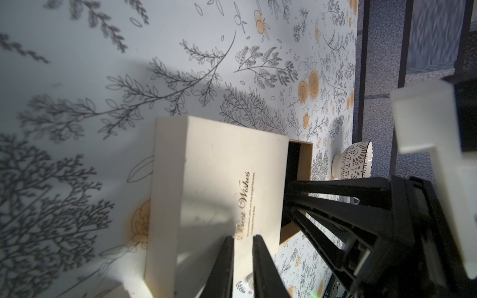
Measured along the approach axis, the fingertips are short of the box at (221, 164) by 0.9 cm.
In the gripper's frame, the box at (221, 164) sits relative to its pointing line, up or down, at 4.4 cm up.
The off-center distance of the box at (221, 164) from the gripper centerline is 1.0 cm left.
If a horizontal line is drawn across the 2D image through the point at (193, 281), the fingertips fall above it.
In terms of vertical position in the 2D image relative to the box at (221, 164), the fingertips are further down.
